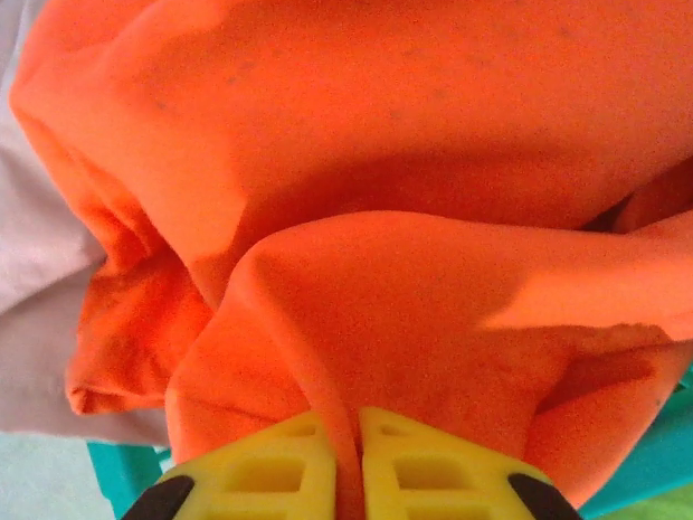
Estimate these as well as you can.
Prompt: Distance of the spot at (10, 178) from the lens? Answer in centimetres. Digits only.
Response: 16.3

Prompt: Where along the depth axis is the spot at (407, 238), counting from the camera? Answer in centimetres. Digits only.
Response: 10.4

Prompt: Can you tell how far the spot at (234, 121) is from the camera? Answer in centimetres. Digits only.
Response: 10.7

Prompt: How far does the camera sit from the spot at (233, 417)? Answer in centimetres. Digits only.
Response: 10.7

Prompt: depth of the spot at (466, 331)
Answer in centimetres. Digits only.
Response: 10.9

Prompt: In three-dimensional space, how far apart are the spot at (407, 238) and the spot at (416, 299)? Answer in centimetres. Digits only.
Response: 1.5

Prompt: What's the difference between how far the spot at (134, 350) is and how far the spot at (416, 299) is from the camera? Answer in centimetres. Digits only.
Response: 5.0

